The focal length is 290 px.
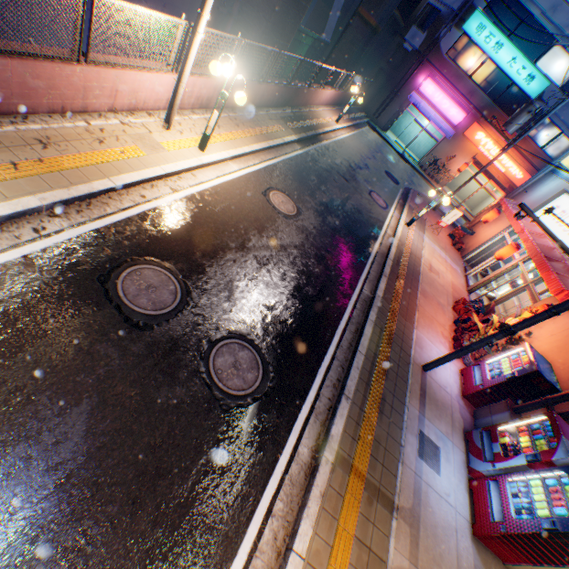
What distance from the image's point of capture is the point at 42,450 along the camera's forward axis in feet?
10.9

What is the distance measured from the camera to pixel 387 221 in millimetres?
14450

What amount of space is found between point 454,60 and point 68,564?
3362 cm

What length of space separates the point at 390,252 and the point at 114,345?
33.8 feet

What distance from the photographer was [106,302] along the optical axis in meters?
4.65

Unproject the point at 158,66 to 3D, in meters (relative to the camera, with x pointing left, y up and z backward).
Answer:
(3.21, 5.58, -7.55)

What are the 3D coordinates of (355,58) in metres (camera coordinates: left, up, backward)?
(-5.59, 17.82, -23.20)

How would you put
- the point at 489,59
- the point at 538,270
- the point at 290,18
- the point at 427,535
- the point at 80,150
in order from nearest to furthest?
the point at 427,535
the point at 80,150
the point at 538,270
the point at 290,18
the point at 489,59

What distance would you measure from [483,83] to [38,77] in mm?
30333

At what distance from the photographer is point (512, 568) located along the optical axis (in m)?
5.75

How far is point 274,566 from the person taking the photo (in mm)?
3869

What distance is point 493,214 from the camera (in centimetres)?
1673

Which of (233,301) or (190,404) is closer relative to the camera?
(190,404)

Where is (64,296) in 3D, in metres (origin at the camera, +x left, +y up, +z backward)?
(3.27, -0.18, -4.36)

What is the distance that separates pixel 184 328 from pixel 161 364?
754 millimetres

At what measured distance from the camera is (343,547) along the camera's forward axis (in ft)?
14.1

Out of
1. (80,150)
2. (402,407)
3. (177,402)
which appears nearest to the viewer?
(177,402)

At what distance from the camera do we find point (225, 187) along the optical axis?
834 cm

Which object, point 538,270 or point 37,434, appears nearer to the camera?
point 37,434

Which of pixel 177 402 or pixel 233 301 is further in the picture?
pixel 233 301

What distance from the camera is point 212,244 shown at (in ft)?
22.1

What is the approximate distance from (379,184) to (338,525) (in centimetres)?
1692

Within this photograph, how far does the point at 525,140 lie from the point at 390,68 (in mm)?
12888
